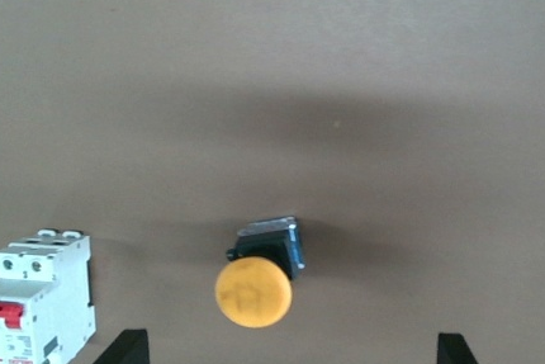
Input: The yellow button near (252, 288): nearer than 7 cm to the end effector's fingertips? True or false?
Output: false
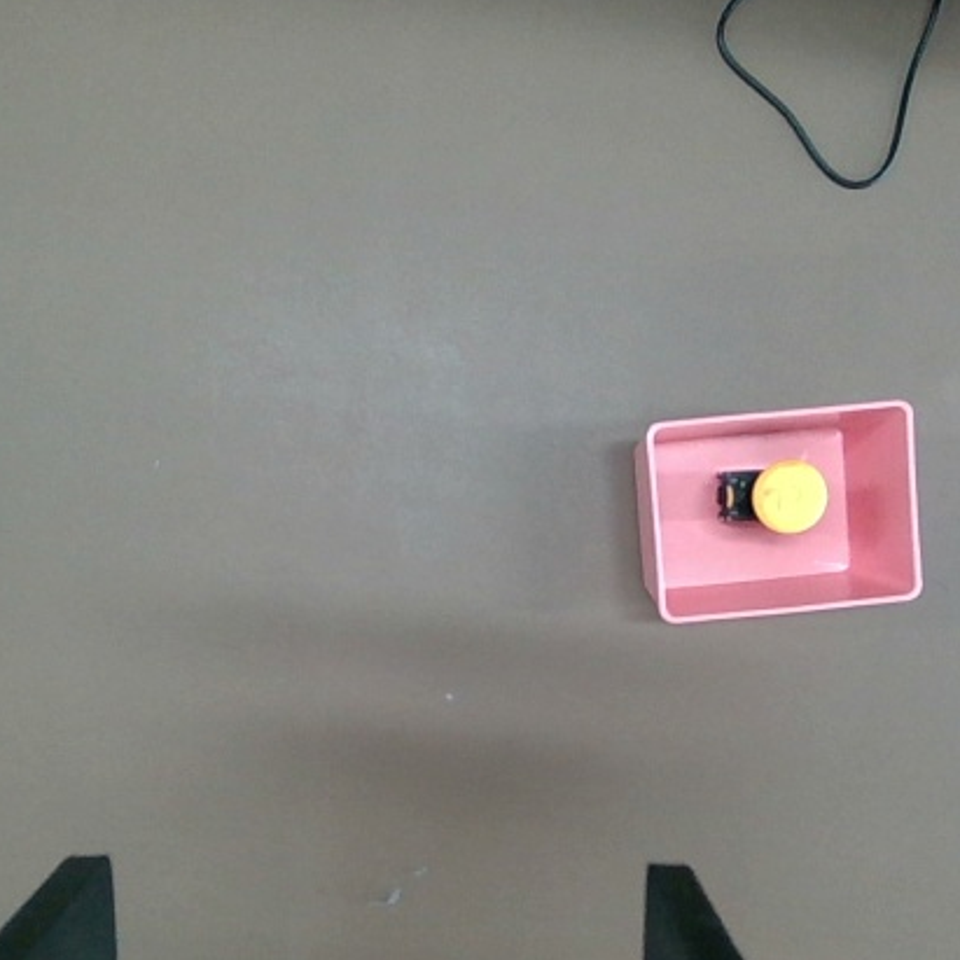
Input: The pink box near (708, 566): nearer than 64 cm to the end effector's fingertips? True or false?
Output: true
